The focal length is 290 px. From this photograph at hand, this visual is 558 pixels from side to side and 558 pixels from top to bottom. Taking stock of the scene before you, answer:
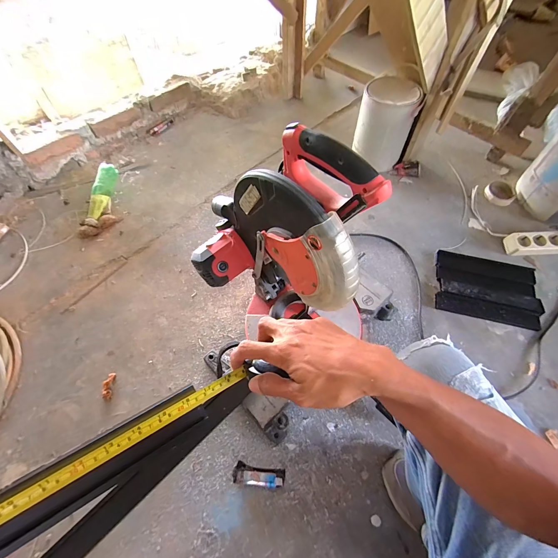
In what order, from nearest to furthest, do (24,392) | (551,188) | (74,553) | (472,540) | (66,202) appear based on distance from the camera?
(472,540) < (74,553) < (24,392) < (551,188) < (66,202)

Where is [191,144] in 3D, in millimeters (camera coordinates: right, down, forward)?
(-331, -511, 1108)

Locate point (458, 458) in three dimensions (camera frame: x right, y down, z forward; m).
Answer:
(0.164, 0.165, 0.268)

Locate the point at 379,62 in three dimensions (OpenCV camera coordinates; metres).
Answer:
(0.519, -1.118, 1.507)

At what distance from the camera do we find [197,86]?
1167mm

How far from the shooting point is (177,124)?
45.66 inches

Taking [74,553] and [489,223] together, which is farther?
[489,223]

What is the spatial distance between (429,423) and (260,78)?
1.352 meters

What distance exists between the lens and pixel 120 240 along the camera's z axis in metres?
0.882

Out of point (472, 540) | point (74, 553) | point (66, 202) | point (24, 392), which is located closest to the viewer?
point (472, 540)

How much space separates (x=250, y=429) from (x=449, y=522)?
0.401 m

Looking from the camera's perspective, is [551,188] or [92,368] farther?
[551,188]

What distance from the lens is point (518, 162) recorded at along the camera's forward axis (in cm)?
103.6

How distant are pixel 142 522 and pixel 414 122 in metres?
1.218

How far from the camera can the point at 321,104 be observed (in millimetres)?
1240

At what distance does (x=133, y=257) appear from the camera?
33.74 inches

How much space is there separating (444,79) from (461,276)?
1.757 ft

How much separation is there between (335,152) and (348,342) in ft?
0.889

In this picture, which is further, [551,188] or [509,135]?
[509,135]

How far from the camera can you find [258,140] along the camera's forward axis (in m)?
1.111

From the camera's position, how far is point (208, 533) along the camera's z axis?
1.800 ft

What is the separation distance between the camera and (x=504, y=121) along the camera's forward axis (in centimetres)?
97.6

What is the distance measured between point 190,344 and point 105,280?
32.5cm
